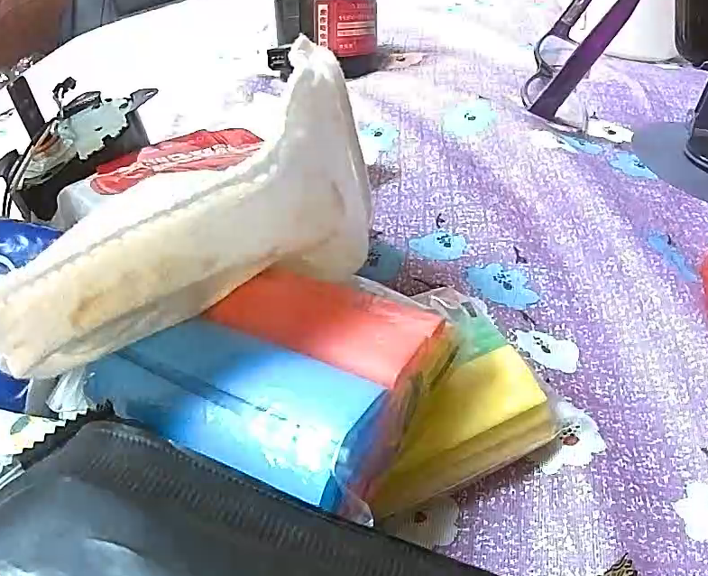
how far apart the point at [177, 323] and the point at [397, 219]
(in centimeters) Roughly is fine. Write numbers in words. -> Ten centimetres.
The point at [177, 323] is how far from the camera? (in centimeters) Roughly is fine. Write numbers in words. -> Twelve centimetres.
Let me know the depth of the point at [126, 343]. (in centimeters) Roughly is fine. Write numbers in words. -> Ten centimetres.
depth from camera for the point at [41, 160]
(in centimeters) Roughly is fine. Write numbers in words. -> Eighteen centimetres.
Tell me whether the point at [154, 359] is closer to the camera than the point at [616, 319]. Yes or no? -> Yes.
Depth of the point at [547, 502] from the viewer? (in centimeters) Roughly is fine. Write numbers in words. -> Eleven centimetres.
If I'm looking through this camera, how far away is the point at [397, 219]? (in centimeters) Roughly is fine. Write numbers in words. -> Twenty centimetres.
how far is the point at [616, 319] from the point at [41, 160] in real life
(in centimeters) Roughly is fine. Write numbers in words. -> Twenty-one centimetres.
